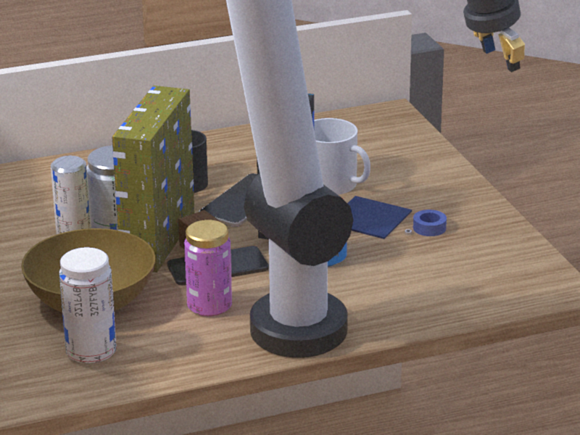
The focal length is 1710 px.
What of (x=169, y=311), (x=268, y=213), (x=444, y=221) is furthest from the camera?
(x=444, y=221)

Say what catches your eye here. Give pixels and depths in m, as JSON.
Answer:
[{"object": "mug", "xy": [339, 154], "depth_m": 2.712}, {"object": "tile", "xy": [375, 217], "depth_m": 2.672}]

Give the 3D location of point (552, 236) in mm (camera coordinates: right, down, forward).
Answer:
(600, 44, 3908)

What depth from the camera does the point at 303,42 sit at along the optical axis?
2.952 m

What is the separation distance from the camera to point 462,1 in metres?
4.817

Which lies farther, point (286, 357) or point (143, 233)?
point (143, 233)

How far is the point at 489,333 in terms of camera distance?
2403mm

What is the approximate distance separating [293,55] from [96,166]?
54.3 cm

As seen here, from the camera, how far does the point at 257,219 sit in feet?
7.515

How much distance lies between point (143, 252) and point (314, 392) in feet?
3.000

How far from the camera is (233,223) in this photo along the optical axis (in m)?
2.651

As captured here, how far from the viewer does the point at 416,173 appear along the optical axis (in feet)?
9.215

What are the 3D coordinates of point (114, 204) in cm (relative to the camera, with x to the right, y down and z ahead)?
(-26.5, -2.0, 259.4)

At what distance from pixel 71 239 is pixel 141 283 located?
17.4 centimetres

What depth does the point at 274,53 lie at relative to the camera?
2.118m

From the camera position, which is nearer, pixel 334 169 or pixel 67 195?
pixel 67 195

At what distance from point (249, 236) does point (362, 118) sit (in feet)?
1.504

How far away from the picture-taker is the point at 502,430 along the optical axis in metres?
3.255
